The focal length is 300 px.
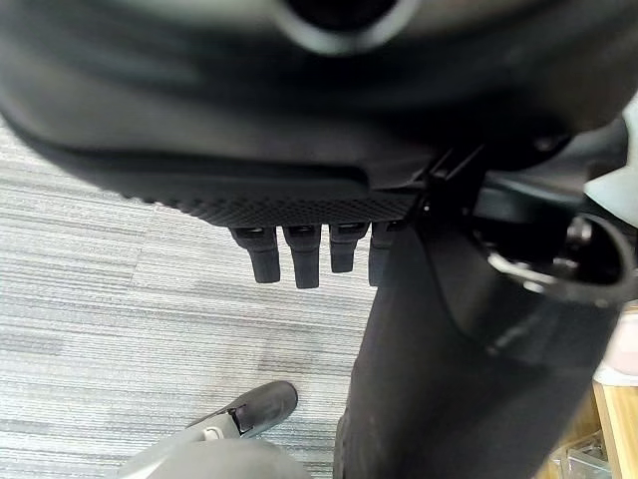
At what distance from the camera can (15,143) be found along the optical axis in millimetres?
554

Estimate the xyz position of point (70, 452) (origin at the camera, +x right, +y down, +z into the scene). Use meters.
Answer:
(-0.411, 0.313, 0.472)

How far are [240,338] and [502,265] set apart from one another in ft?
1.80

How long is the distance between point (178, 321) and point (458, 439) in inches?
22.04

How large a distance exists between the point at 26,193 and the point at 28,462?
445 mm

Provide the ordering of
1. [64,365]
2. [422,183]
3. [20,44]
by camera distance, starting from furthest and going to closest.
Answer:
[64,365] > [422,183] > [20,44]

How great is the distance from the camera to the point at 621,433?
13.66 inches

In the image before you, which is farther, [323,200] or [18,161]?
[18,161]

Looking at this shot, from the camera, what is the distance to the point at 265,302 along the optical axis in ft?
1.84

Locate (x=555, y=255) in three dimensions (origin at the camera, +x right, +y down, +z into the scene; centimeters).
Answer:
(4.1, 0.1, 5.6)

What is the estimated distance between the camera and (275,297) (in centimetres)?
56.5

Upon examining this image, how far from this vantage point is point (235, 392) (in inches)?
20.74

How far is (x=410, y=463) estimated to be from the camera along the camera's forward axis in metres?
0.07

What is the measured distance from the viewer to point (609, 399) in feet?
1.20

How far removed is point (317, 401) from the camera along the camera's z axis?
53.8 centimetres

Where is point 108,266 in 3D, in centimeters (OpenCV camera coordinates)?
(-39.3, 2.5, 53.4)

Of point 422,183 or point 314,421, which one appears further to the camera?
point 314,421

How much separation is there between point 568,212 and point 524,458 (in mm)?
49

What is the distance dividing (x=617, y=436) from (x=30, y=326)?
2.778ft

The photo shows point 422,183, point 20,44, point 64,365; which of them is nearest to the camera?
point 20,44

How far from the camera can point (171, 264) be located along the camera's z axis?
0.55 m

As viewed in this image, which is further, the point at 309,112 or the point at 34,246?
the point at 34,246

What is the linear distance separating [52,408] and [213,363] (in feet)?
0.82
